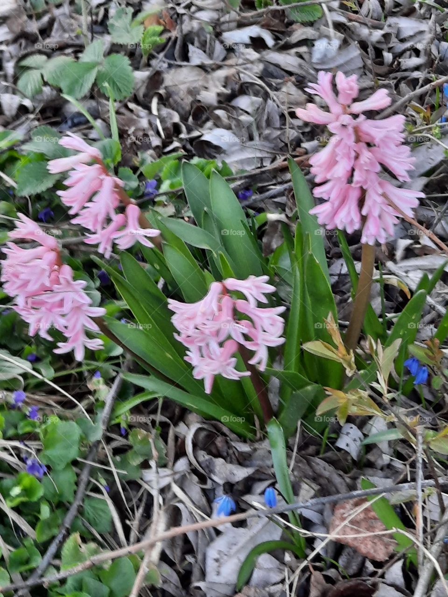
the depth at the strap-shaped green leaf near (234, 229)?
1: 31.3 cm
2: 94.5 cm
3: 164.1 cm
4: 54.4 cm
4
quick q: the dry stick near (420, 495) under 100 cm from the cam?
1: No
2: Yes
2
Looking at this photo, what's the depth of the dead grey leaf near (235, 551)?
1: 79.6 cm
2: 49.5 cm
2
